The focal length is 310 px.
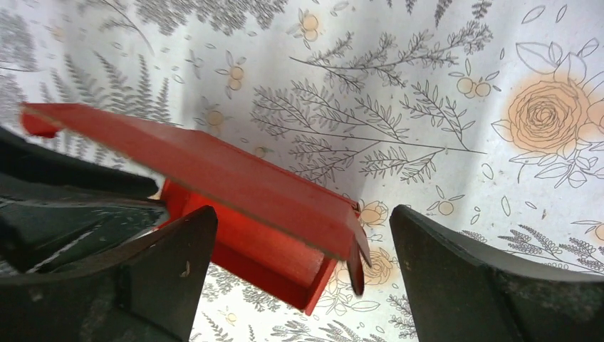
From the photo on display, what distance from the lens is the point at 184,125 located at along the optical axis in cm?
23.6

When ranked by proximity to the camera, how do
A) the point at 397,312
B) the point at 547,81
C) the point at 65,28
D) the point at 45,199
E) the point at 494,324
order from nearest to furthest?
the point at 494,324 → the point at 45,199 → the point at 547,81 → the point at 397,312 → the point at 65,28

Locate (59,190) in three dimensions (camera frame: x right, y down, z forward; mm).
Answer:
(-134, 9, 166)

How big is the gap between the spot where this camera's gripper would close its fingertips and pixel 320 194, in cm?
4.6

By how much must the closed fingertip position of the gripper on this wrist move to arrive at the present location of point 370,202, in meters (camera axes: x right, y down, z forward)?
(0.045, 0.001, 0.061)

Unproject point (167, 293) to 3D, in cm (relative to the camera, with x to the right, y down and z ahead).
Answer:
(-4.4, 3.8, 9.8)

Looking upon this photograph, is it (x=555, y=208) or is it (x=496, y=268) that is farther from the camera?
(x=555, y=208)

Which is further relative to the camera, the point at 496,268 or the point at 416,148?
the point at 416,148

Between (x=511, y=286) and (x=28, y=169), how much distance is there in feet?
0.787

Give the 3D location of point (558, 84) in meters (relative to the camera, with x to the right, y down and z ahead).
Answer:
(0.145, -0.051, 0.174)

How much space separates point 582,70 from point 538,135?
0.040m

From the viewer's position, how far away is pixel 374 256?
21.6 cm

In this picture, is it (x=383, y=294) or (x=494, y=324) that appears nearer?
(x=494, y=324)

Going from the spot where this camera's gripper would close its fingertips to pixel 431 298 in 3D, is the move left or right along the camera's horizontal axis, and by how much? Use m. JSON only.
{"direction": "right", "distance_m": 0.043}

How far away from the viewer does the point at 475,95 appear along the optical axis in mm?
185

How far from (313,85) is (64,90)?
216 millimetres

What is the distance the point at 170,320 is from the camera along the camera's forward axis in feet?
0.327

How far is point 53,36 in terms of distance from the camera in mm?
252

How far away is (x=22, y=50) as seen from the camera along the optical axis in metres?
0.262

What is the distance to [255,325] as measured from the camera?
0.819 feet

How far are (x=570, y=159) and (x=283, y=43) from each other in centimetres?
19.0

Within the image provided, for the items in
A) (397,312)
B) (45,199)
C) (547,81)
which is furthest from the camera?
(397,312)

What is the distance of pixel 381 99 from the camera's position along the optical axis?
198 mm

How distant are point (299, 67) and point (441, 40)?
0.293 ft

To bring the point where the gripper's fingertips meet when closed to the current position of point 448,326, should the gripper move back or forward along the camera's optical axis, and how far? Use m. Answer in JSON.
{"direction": "back", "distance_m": 0.058}

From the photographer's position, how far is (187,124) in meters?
0.235

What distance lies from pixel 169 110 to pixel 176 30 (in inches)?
2.32
